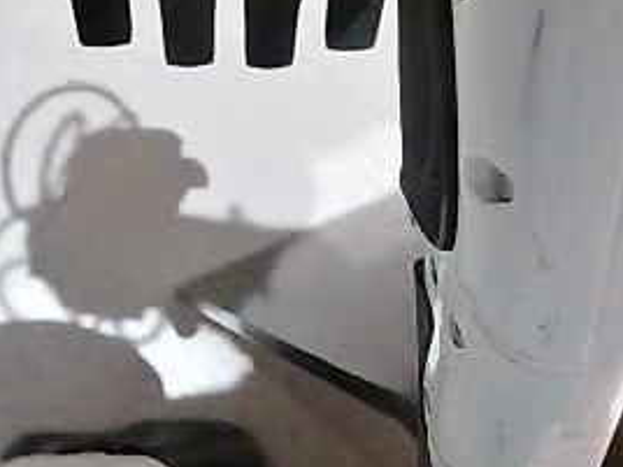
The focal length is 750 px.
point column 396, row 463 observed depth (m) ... 0.57
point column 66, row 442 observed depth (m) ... 0.51
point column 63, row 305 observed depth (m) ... 0.52
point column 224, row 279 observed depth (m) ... 0.55
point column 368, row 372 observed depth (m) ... 0.57
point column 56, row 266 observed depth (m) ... 0.52
